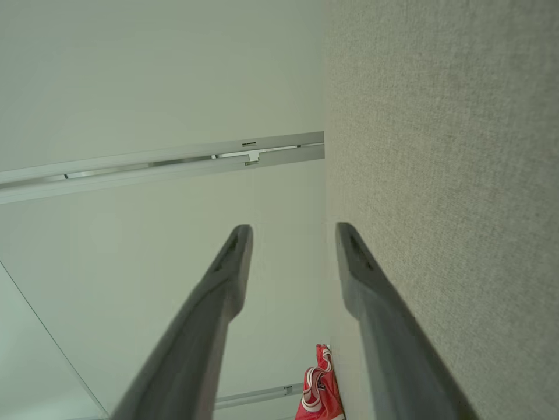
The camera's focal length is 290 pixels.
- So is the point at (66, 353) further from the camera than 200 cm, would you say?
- no
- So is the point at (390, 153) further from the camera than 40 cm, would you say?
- no
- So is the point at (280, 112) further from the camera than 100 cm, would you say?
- no
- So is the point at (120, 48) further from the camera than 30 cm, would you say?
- yes
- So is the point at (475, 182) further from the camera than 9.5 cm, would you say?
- yes
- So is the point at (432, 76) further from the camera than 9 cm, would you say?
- yes
